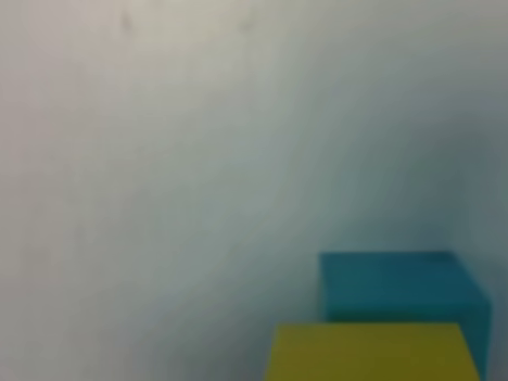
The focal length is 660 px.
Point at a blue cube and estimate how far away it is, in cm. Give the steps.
Location: (401, 287)
Edge pixels: (320, 260), (489, 326)
Size in the image = sqrt((489 - 320)**2 + (326 - 260)**2) = 181 px
Physical size ~ 5.0 cm
Depth = focal length * physical size / size in the image = 660 * 5.0 / 181 = 18.2 cm
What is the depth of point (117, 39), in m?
0.17
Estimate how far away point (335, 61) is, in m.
0.17
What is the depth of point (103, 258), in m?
0.18
